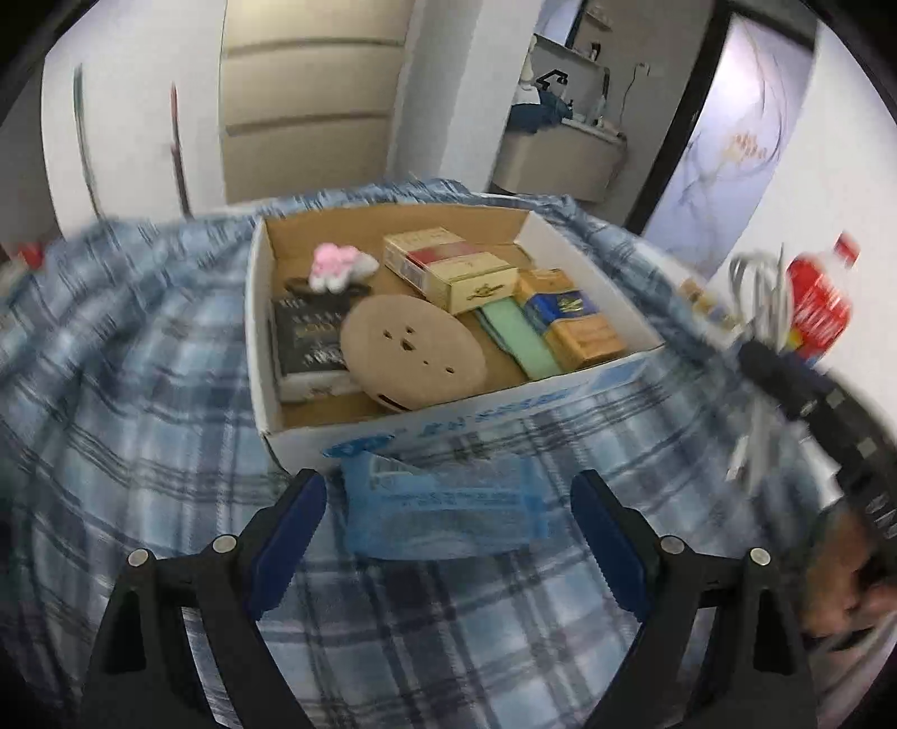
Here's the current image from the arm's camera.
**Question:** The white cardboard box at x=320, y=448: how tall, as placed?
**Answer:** The white cardboard box at x=320, y=448 rises 4.3cm from the work surface.

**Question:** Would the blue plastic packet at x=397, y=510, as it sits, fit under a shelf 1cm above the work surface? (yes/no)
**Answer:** no

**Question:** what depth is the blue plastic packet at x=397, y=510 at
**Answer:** The depth of the blue plastic packet at x=397, y=510 is 12.1cm.

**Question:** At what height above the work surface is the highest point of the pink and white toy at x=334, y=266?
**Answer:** Measured up from the work surface, the highest point of the pink and white toy at x=334, y=266 is at 3.3cm.

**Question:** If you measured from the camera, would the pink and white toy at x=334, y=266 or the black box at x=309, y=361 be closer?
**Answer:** Depth-wise, of the pink and white toy at x=334, y=266 and the black box at x=309, y=361, the nearer is the black box.

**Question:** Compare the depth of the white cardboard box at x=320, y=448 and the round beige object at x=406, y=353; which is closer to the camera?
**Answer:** Of the white cardboard box at x=320, y=448 and the round beige object at x=406, y=353, nearest the camera position is the white cardboard box.

